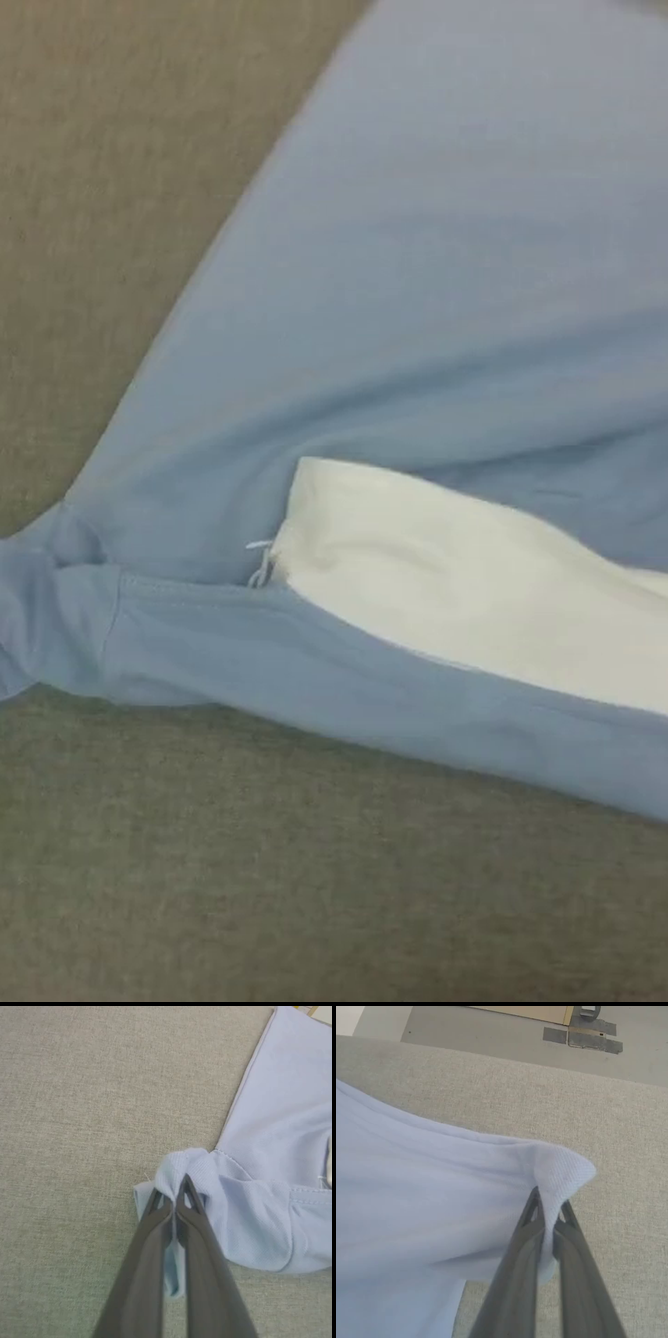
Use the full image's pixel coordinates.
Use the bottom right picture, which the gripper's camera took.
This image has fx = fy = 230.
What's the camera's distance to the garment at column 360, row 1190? 19.7 cm
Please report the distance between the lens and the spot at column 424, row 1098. 22.7 cm
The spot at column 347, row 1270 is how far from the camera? 18.0 cm
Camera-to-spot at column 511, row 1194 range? 18.2 cm
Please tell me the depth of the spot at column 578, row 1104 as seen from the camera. 21.9 cm
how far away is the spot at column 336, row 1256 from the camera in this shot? 18.1 cm
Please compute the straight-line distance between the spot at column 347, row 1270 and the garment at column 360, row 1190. 5.9 cm
